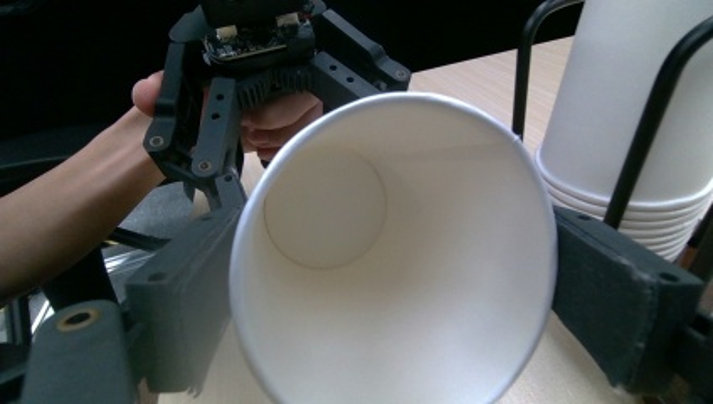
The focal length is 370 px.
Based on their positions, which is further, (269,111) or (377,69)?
(269,111)

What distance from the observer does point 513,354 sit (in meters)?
0.08

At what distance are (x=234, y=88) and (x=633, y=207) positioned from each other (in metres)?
0.18

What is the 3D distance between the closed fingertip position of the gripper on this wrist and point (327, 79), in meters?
0.08

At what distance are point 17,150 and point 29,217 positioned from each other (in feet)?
0.44

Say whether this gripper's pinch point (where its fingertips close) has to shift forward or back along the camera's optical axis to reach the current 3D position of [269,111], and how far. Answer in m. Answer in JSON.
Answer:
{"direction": "forward", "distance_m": 0.078}

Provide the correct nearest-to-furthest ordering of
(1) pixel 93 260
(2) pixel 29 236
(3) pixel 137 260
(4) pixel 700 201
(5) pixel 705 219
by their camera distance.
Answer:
(4) pixel 700 201
(5) pixel 705 219
(2) pixel 29 236
(1) pixel 93 260
(3) pixel 137 260

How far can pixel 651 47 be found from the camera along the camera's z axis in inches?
5.13

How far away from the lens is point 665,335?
62mm

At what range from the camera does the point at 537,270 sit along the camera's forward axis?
0.08 meters

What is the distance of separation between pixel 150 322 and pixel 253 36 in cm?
14.0

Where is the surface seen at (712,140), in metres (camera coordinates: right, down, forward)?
(0.141, -0.024, 0.144)

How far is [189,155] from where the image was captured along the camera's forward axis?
0.15 m

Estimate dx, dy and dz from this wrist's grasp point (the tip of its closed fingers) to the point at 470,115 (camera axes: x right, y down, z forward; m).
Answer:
(0.013, -0.023, -0.044)

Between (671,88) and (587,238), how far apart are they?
88 mm

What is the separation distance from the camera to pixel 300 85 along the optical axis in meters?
0.17

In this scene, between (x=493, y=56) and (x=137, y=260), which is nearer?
(x=493, y=56)

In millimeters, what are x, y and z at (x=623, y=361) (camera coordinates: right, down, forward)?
(49, 29, 67)

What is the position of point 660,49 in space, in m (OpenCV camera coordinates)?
(0.108, -0.054, 0.129)

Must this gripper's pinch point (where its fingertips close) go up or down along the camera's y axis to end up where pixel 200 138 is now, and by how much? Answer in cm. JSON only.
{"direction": "up", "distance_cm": 3.1}

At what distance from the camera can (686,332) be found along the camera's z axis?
6.0cm

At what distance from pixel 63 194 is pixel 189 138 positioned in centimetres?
15.1

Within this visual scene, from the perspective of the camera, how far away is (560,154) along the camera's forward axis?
0.574 ft

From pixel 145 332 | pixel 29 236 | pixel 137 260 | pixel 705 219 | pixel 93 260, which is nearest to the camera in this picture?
pixel 145 332

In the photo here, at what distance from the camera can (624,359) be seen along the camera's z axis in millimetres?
66

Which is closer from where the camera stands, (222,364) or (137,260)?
(222,364)

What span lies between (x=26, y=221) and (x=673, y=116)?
352 millimetres
